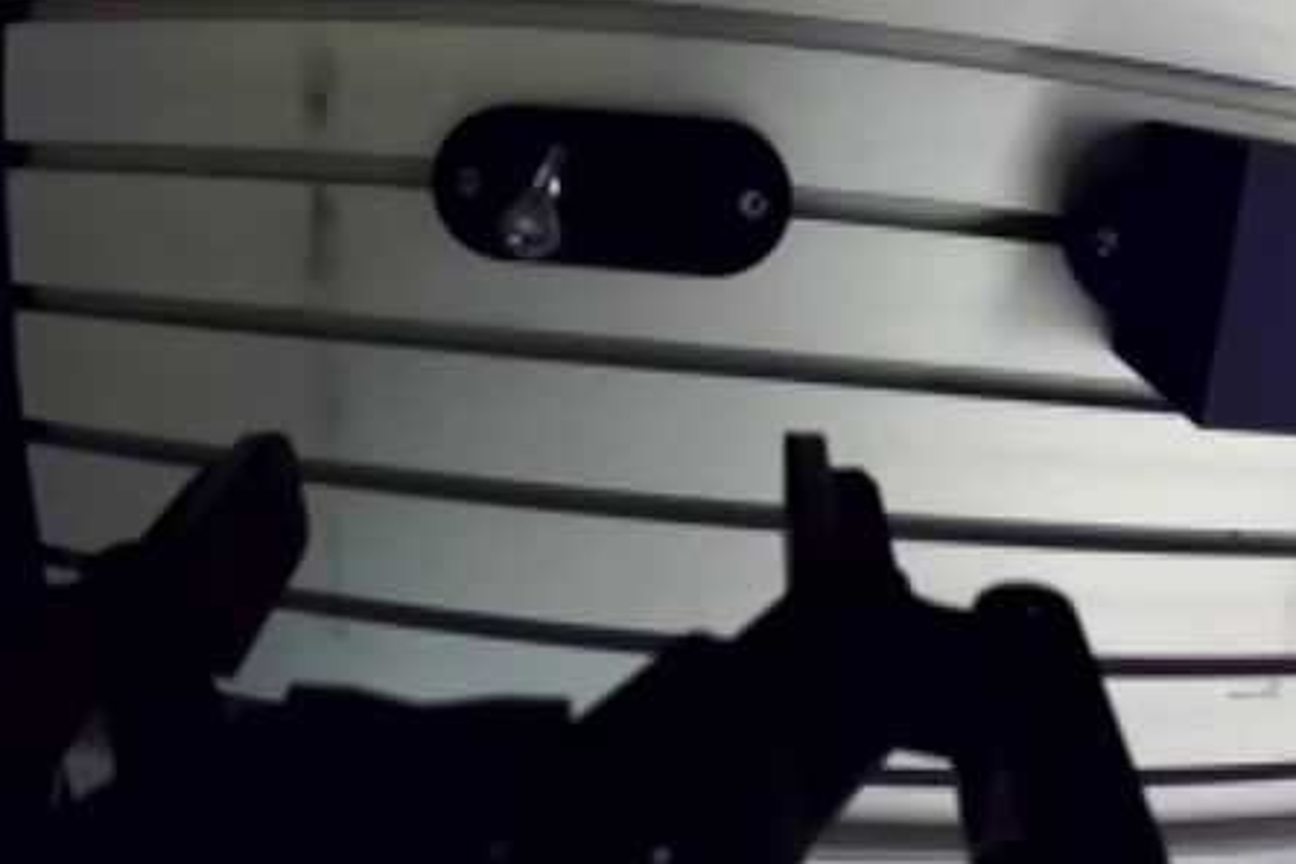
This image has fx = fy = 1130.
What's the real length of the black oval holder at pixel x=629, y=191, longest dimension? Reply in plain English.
10.5 cm end to end.

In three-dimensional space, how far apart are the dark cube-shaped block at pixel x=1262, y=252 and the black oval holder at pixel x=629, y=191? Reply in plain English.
About 17.2 cm apart.

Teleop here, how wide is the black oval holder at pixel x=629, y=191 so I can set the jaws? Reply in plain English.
Roughly 4.4 cm.

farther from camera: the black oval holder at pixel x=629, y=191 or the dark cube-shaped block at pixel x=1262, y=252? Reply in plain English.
Farther: the black oval holder

